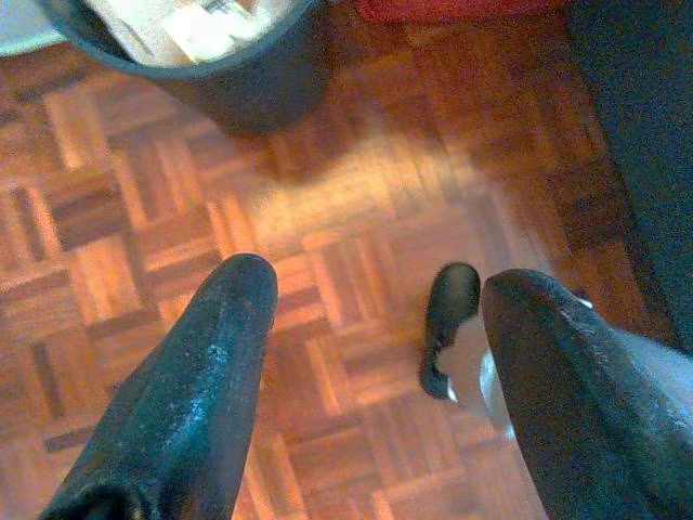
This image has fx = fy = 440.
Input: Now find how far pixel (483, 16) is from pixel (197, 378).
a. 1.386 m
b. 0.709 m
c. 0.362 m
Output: b.
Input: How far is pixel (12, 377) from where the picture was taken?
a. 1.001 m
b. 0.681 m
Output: b.
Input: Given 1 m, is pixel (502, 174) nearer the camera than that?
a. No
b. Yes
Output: b.
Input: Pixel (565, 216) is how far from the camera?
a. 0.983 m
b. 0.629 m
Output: b.
